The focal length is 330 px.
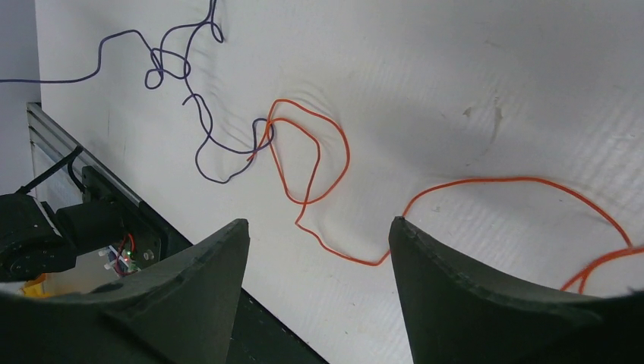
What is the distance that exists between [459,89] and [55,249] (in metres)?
0.440

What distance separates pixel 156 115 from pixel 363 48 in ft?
0.816

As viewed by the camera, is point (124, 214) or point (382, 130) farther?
point (124, 214)

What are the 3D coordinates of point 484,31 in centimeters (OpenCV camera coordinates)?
(8.6, -8.2, 17.3)

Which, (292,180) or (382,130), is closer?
(382,130)

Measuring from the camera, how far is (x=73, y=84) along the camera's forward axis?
448 mm

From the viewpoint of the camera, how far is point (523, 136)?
6.80 inches

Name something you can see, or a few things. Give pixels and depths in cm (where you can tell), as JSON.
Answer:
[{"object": "small circuit board", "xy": [121, 258], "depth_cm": 45.8}, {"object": "orange wire", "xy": [494, 179]}]

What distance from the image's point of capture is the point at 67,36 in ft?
1.398

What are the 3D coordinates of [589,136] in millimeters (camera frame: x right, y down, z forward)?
(130, -24, 158)

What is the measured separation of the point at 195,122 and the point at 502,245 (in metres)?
0.278

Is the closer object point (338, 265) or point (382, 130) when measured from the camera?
point (382, 130)

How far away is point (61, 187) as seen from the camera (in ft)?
1.808

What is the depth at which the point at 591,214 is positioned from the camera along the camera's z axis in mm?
164

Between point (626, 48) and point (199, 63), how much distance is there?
0.969 ft

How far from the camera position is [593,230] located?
0.539 feet

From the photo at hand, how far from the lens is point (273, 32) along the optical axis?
24.6 centimetres

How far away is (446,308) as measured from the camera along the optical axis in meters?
0.083
